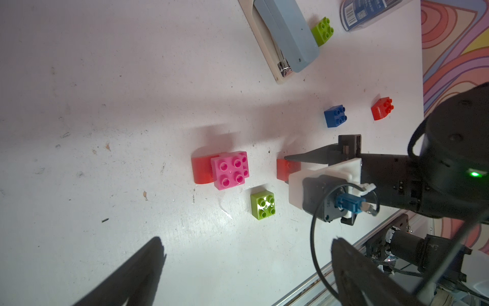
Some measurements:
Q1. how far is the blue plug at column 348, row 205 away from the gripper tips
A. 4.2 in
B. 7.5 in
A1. A

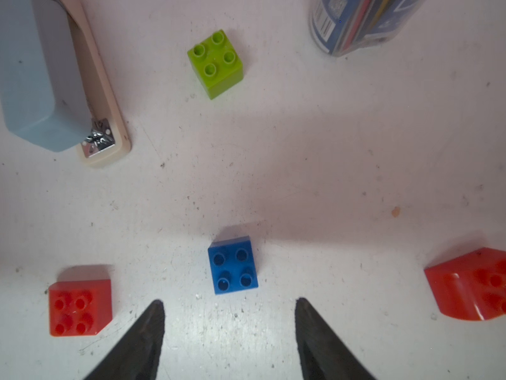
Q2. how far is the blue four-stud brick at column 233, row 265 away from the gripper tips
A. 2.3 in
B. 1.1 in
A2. A

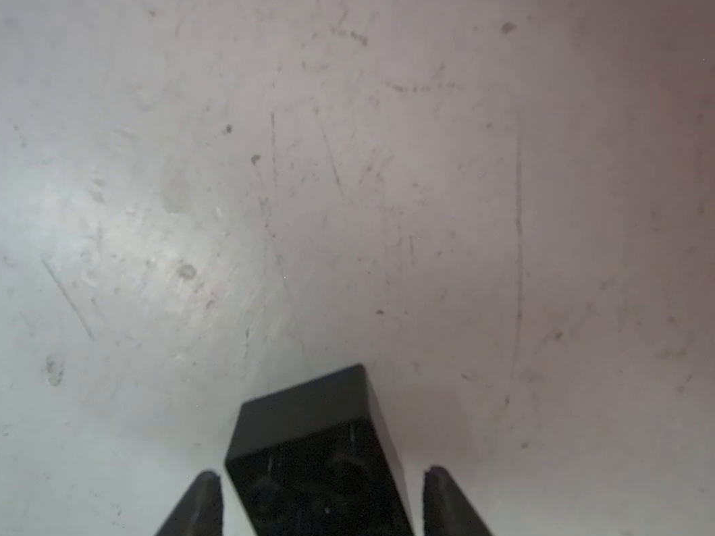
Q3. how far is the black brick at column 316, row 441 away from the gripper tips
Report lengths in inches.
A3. 0.5 in

